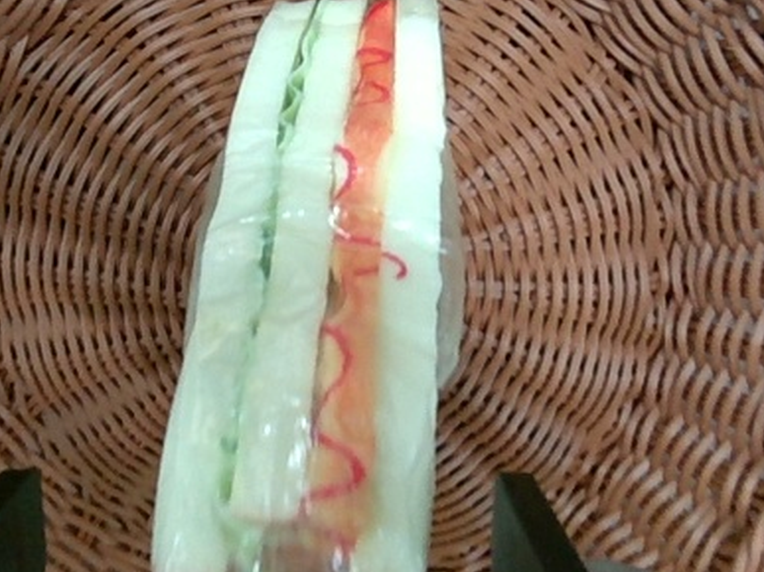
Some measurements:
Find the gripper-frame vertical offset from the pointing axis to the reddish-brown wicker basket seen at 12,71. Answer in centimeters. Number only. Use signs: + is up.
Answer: 9.0
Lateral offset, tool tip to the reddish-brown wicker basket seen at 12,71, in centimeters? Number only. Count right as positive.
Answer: -8.3
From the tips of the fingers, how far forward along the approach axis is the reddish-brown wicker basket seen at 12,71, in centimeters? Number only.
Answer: 8.3
